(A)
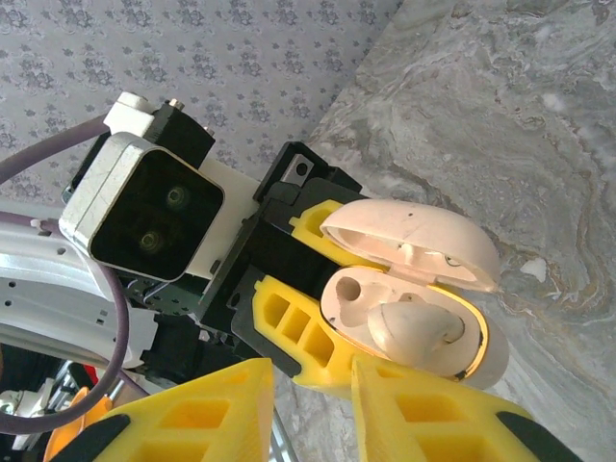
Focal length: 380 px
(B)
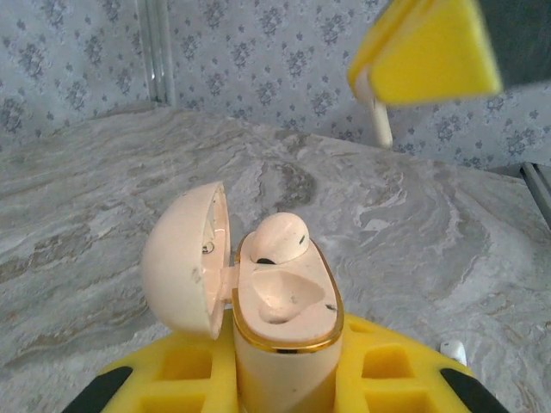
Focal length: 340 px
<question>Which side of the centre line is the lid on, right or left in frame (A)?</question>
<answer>Right</answer>
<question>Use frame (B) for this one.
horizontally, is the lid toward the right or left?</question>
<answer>Left</answer>
